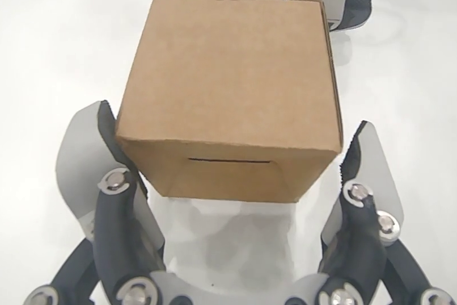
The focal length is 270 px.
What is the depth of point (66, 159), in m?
0.09
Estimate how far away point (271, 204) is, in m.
0.17
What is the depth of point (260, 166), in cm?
11.3
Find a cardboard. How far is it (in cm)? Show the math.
Location: (229, 108)
Endpoints: (128, 80), (336, 94)
Size in the image = √((336 - 128)² + (94 - 80)²) = 208 px
Physical size ≈ 8.5 cm
Distance from the camera = focal length · physical size / size in the image = 270 · 8.5 / 208 = 11.0 cm
